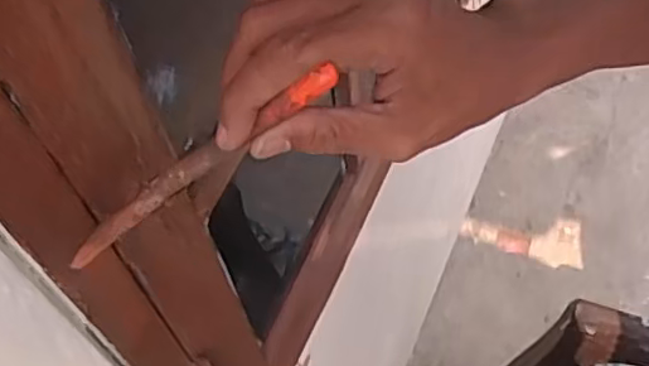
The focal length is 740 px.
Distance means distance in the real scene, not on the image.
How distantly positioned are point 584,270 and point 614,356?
0.823 metres

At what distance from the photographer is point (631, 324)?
3.677 ft

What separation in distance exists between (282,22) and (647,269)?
6.373 ft

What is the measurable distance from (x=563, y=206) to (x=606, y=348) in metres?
0.821

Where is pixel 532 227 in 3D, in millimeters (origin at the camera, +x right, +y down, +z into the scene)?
(534, 115, 1892)

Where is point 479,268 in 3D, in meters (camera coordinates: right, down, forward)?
(0.384, 0.211, 1.826)

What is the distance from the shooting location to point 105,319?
1.364 feet

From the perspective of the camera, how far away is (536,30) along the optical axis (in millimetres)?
318

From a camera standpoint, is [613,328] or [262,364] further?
[613,328]

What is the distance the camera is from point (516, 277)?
6.108 ft

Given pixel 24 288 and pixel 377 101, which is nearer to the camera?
pixel 377 101

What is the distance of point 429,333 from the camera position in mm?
1780

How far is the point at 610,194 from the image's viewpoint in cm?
193.7

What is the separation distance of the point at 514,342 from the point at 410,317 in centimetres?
27.6

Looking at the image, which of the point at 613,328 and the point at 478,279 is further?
the point at 478,279

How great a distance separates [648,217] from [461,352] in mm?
647

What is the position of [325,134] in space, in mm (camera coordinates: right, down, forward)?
(0, -18, 276)

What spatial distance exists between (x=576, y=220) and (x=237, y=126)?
1.812 metres

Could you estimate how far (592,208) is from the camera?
1.933 meters

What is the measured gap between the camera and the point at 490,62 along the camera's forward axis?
30.2 cm

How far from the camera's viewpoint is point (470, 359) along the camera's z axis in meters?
1.790

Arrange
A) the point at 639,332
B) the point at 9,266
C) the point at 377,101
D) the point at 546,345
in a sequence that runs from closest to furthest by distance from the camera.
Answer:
the point at 377,101 < the point at 9,266 < the point at 639,332 < the point at 546,345

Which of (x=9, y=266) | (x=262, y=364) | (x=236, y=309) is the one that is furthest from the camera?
(x=262, y=364)
